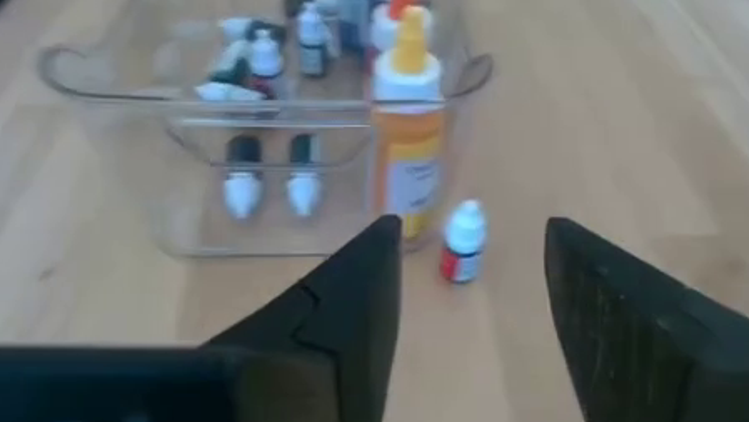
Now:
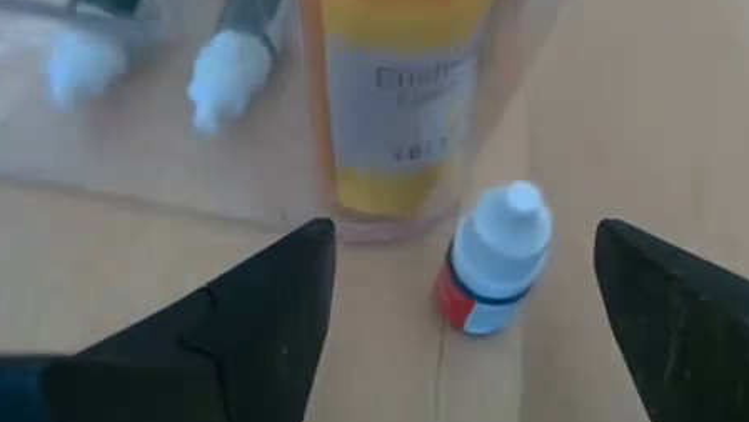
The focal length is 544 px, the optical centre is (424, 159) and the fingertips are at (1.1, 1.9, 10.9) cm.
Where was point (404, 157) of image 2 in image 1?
[416, 204]
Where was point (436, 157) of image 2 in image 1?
[430, 203]
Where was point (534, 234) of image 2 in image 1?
[480, 217]
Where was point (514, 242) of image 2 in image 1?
[473, 222]
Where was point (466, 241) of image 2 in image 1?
[451, 228]
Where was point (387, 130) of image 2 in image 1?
[414, 190]
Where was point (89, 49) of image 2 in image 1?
[244, 183]
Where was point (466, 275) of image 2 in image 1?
[455, 245]
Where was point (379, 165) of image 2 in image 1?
[408, 210]
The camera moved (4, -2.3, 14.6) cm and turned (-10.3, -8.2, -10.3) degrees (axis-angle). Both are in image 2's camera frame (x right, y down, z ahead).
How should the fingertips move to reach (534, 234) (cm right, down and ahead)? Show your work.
Same point in image 1: (480, 217)
Lens distortion: small
Corrected for the turn = (480, 217) rotated by (10.3, 8.2, 10.3) degrees = (557, 136)
Parallax in y = 136 - 234 = -98 px
Pixels from centre = 136 - 159 = -23 px
Depth = (focal length * move down - pixels from centre * move ahead) / parallax = (544 * (-2.3) - (-23) * 14.6) / (-98) = (-1251.2 - (-335.8)) / (-98) = -915.4 / (-98) = 9.3 cm
Right of the camera = (x - centre x) * depth / focal length = (534 - 424) * 9.3 / 544 = 1.9 cm
Down from the camera = (y - centre y) * depth / focal length = (234 - 159) * 9.3 / 544 = 1.3 cm
From the fingertips = (right, down, depth) - fingertips = (1.9, 1.3, 9.3) - (1.1, 1.9, 10.9) = (0.8, -0.6, -1.6) cm
Would closing now pinch that exact spot? maybe
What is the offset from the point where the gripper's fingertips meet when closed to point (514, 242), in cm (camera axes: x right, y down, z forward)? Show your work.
Same point in image 1: (473, 222)
Lens distortion: small
Corrected for the turn = (473, 222) rotated by (10.3, 8.2, 10.3) degrees = (549, 140)
Parallax in y = 140 - 242 = -102 px
Pixels from centre = 140 - 159 = -19 px
Depth = (focal length * move down - pixels from centre * move ahead) / parallax = (544 * (-2.3) - (-19) * 14.6) / (-102) = (-1251.2 - (-277.4)) / (-102) = -973.8 / (-102) = 9.5 cm
Right of the camera = (x - centre x) * depth / focal length = (514 - 424) * 9.5 / 544 = 1.6 cm
Down from the camera = (y - centre y) * depth / focal length = (242 - 159) * 9.5 / 544 = 1.4 cm
From the fingertips = (right, down, depth) - fingertips = (1.6, 1.4, 9.5) - (1.1, 1.9, 10.9) = (0.5, -0.5, -1.4) cm
Would closing now pinch that exact spot? yes
